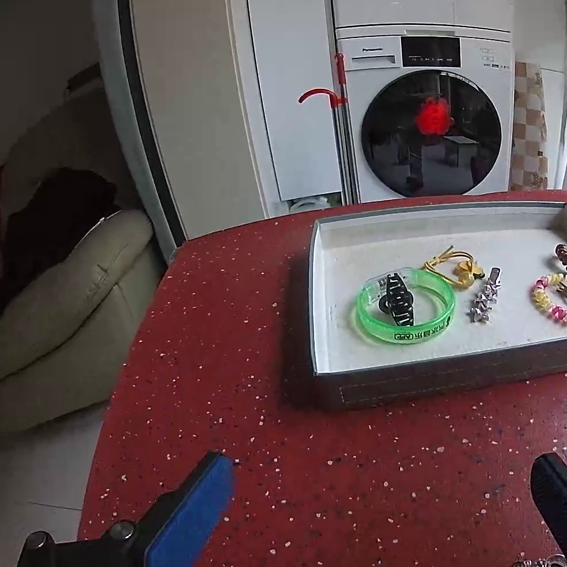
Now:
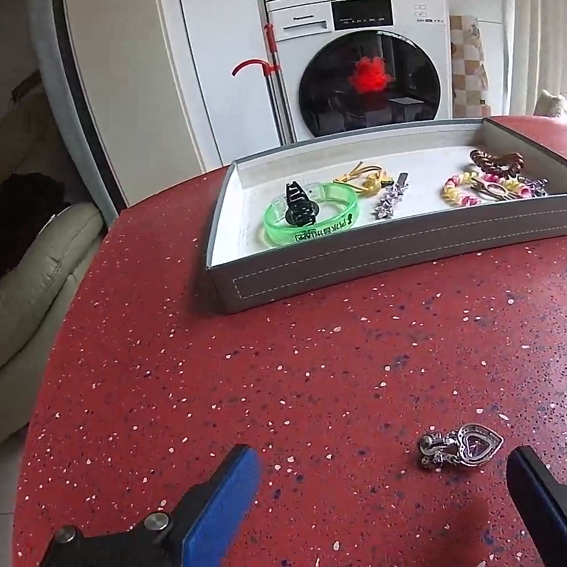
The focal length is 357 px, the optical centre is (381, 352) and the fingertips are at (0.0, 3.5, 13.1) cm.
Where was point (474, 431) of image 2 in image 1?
[556, 560]
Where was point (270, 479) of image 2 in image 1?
out of view
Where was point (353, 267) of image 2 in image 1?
[456, 384]
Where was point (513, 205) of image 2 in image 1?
out of view
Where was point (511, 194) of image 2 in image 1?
out of view
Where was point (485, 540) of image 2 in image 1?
out of view
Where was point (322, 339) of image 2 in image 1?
[426, 458]
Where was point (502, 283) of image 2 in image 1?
out of view
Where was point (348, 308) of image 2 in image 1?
[450, 426]
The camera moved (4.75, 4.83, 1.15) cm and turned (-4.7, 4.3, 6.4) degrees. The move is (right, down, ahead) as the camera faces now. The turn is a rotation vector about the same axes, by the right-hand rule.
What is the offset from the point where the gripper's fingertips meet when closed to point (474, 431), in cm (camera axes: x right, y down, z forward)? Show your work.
Same point in image 1: (556, 560)
Lens distortion: too large to triangulate
Estimated depth ≈ 14.1 cm
Right of the camera ≈ 3.8 cm
Down from the camera ≈ 3.3 cm
From the fingertips = (right, down, depth) - fingertips = (3.8, 3.3, 14.1) - (0.0, 3.5, 13.1) = (3.8, -0.2, 1.0) cm
If I closed now, would that point be between the fingertips? maybe
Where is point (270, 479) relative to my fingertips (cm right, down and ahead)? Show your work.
Same point in image 1: out of view, so can't triangulate
Estimated depth ≈ 14.0 cm
Right of the camera ≈ -4.7 cm
Down from the camera ≈ 5.4 cm
From the fingertips = (right, down, depth) - fingertips = (-4.7, 5.4, 14.0) - (0.0, 3.5, 13.1) = (-4.7, 1.9, 0.9) cm
If I closed now, would that point be between the fingertips? no
